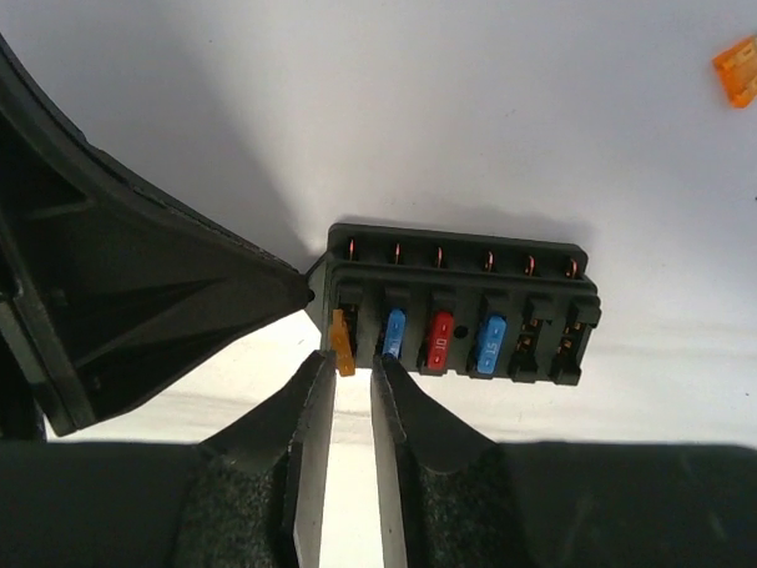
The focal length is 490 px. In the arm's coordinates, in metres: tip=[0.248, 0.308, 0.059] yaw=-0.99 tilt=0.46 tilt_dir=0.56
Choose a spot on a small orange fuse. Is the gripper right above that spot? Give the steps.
Small orange fuse: at (339, 333)
Going straight down, the gripper lands at: (343, 349)
Gap right in the picture ~ -0.002 m
Gap up in the picture ~ 0.005 m
Picture right, in the arm's axes = (cos(yaw), sin(yaw)) = (cos(-0.99), sin(-0.99)) = (0.549, -0.836)
Picture up, in the arm's axes = (-sin(yaw), cos(yaw)) = (0.836, 0.549)
Move = gap right * picture right + gap up * picture up = -0.002 * (0.549, -0.836) + 0.005 * (0.836, 0.549) = (0.003, 0.004) m
Target = tip + move = (0.248, 0.308) + (0.003, 0.004) = (0.251, 0.312) m
Distance to move = sqrt(0.003**2 + 0.004**2) = 0.005 m
Lined up (within 0.02 m)? 0.005 < 0.02, so yes
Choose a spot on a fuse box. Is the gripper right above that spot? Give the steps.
Fuse box: at (478, 306)
Going straight down, the gripper lands at: (343, 349)
Gap right in the picture ~ 0.044 m
Gap up in the picture ~ 0.009 m
Picture right, in the arm's axes = (cos(yaw), sin(yaw)) = (cos(-0.99), sin(-0.99)) = (0.549, -0.836)
Picture up, in the arm's axes = (-sin(yaw), cos(yaw)) = (0.836, 0.549)
Move = gap right * picture right + gap up * picture up = 0.044 * (0.549, -0.836) + 0.009 * (0.836, 0.549) = (0.032, -0.032) m
Target = tip + move = (0.248, 0.308) + (0.032, -0.032) = (0.280, 0.276) m
Distance to move = sqrt(0.032**2 + (-0.032)**2) = 0.045 m
Lined up (within 0.02 m)? 0.045 >= 0.02, so no
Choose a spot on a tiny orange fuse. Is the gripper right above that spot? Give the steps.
Tiny orange fuse: at (736, 65)
Going straight down, the gripper lands at: (343, 349)
Gap right in the picture ~ 0.125 m
Gap up in the picture ~ 0.083 m
Picture right, in the arm's axes = (cos(yaw), sin(yaw)) = (cos(-0.99), sin(-0.99)) = (0.549, -0.836)
Picture up, in the arm's axes = (-sin(yaw), cos(yaw)) = (0.836, 0.549)
Move = gap right * picture right + gap up * picture up = 0.125 * (0.549, -0.836) + 0.083 * (0.836, 0.549) = (0.138, -0.059) m
Target = tip + move = (0.248, 0.308) + (0.138, -0.059) = (0.386, 0.249) m
Distance to move = sqrt(0.138**2 + (-0.059)**2) = 0.150 m
Lined up (within 0.02 m)? 0.150 >= 0.02, so no
